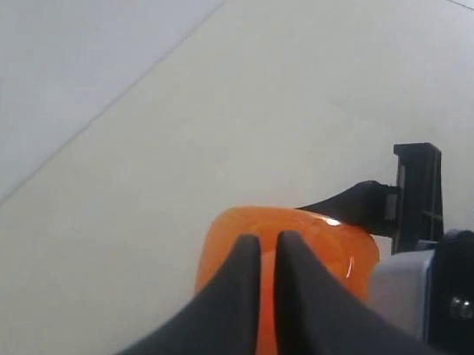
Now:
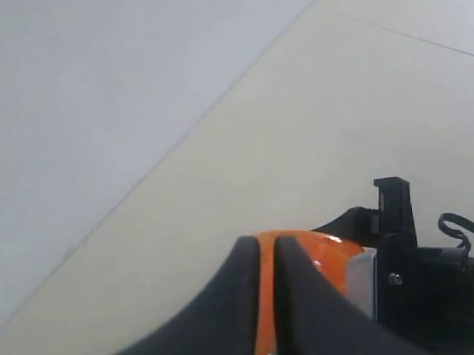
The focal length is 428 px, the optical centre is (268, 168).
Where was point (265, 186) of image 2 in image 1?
[234, 149]
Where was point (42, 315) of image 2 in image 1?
out of view
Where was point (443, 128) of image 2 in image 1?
[442, 92]
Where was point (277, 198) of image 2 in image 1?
[247, 164]
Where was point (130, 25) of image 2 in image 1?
out of view
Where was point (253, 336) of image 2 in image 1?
on the gripper
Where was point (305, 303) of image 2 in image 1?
on the gripper
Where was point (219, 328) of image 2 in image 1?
on the gripper
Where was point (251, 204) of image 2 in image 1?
[216, 170]
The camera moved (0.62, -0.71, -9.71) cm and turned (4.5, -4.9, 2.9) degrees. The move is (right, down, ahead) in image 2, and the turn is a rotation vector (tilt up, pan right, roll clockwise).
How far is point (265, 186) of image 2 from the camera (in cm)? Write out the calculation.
In image 1: (234, 149)
Lens distortion: small
Without the rotation = (234, 149) rotated by (-4.5, 4.9, -2.9) degrees = (271, 183)
Shift in x = 271 - 265 = 6 px, too small to triangulate
Depth ≈ 58.8 cm
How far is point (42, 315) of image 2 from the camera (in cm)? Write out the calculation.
In image 1: out of view, so can't triangulate
Depth ≈ 51.4 cm
